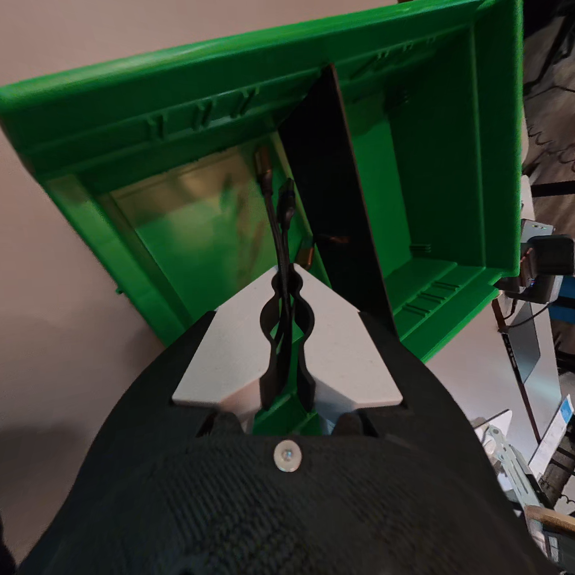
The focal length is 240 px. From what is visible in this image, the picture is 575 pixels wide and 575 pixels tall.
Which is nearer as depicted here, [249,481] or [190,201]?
[249,481]

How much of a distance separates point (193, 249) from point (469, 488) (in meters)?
0.19

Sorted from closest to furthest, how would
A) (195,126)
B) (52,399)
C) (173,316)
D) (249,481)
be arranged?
(249,481) → (195,126) → (173,316) → (52,399)

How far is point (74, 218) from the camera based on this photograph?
4.52 inches

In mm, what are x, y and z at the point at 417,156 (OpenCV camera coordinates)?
(132, -134, 246)

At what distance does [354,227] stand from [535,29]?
2048 millimetres

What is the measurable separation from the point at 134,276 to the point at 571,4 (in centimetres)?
240.3

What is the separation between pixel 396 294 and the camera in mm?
259

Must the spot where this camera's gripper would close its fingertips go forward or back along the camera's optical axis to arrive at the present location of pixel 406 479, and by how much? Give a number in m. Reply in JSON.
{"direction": "back", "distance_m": 0.106}

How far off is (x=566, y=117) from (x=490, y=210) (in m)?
2.88

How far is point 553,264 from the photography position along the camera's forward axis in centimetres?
36.6

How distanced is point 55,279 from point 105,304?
0.03 meters

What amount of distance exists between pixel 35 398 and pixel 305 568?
0.22m

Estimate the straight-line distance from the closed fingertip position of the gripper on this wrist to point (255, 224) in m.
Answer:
0.07

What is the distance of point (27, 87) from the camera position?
66mm

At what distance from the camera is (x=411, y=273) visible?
0.921 feet

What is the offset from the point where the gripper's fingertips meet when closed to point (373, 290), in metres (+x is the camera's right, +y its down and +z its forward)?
(0.069, 0.017, 0.041)

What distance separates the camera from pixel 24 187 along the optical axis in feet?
0.46

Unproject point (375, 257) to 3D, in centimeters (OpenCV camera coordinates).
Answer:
(6.2, -2.1, 17.0)

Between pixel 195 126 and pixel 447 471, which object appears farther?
pixel 195 126

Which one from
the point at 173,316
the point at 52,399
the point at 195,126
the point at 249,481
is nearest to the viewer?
the point at 249,481

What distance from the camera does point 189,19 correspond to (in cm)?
16.0

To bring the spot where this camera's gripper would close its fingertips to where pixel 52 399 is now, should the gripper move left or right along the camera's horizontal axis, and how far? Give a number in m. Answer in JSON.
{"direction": "left", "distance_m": 0.165}

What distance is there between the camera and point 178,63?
8.0 centimetres

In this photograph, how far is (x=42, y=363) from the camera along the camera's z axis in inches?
6.40

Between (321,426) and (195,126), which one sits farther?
(321,426)

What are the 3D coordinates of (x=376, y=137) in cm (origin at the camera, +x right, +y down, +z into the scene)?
(9.1, -15.3, 24.7)
